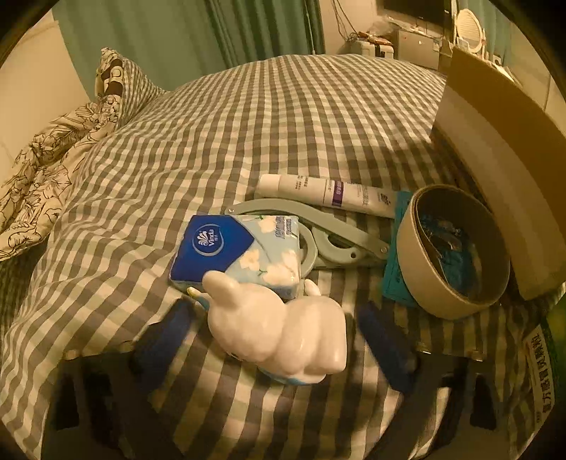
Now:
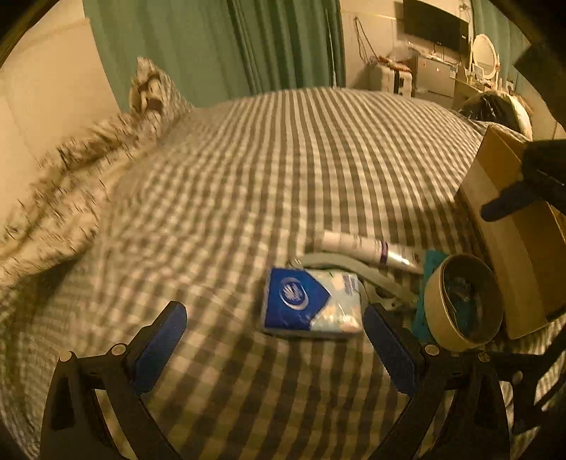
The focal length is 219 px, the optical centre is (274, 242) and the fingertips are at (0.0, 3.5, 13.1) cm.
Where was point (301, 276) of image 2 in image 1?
[224, 222]
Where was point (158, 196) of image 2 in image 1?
[107, 167]
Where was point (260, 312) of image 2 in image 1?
[171, 265]
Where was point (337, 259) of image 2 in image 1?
[279, 204]
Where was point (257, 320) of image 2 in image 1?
[168, 274]
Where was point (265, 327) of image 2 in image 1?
[172, 279]
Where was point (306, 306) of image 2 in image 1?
[220, 252]
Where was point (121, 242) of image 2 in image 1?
[68, 212]
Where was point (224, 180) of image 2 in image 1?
[170, 144]
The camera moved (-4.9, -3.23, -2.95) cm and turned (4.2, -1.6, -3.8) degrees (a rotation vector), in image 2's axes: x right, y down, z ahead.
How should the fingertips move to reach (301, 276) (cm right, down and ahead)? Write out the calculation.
Same point in image 1: (224, 222)
Lens distortion: small
Without the rotation = (224, 222) rotated by (-4.2, 1.6, 3.8) degrees = (231, 235)
Disparity in x = 231 - 301 = -70 px
Pixels from centre = 231 - 274 = -43 px
Depth = (focal length × move right - pixels from centre × move ahead) / disparity = (219 × (-4.9) - (-43) × (-2.95)) / (-70) = (-1073.1 - 126.85) / (-70) = -1199.95 / (-70) = 17.1 cm
Right of the camera = (x - centre x) × depth / focal length = (301 - 274) × 17.1 / 219 = 2.1 cm
Down from the camera = (y - centre y) × depth / focal length = (276 - 242) × 17.1 / 219 = 2.7 cm
Offset = (right, down, depth) - fingertips = (2.1, 2.7, 17.1) - (0.0, 3.5, 13.1) = (2.1, -0.8, 4.0) cm
If I closed now, would that point be between the fingertips? no
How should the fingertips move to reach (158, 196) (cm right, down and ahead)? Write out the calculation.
Same point in image 1: (107, 167)
Lens distortion: too large to triangulate
Depth by eye ≈ 23.8 cm
Right of the camera ≈ -14.3 cm
Down from the camera ≈ -5.7 cm
Offset = (right, down, depth) - fingertips = (-14.3, -5.7, 23.8) - (0.0, 3.5, 13.1) = (-14.3, -9.2, 10.7) cm
If I closed now, would that point be between the fingertips? no
